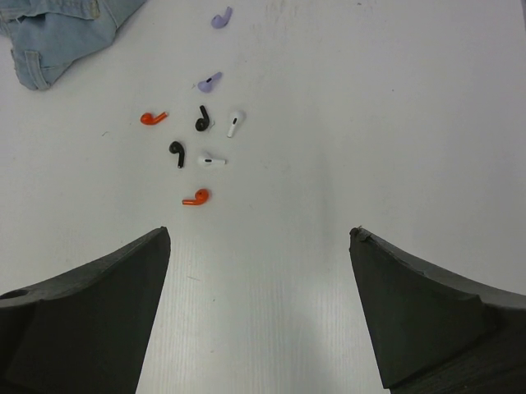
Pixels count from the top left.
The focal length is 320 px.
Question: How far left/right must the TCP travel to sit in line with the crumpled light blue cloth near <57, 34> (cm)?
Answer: 23.9 cm to the left

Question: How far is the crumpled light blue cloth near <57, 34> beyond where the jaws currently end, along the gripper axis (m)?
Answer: 0.306 m

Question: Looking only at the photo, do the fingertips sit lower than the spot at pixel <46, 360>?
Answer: no

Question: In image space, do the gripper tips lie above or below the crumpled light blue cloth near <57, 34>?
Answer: below

